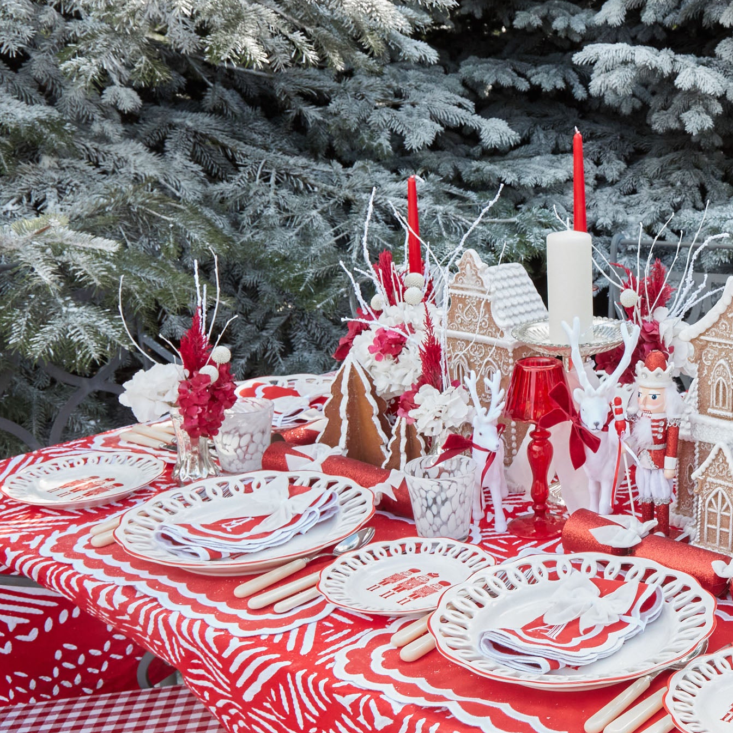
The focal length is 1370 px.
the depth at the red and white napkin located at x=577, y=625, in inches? 54.9 in
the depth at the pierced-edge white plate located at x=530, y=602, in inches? 57.6 in
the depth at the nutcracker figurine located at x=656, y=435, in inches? 63.3 in
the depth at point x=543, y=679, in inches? 51.8 in
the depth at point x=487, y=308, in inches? 73.0 in
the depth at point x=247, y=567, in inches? 62.0 in
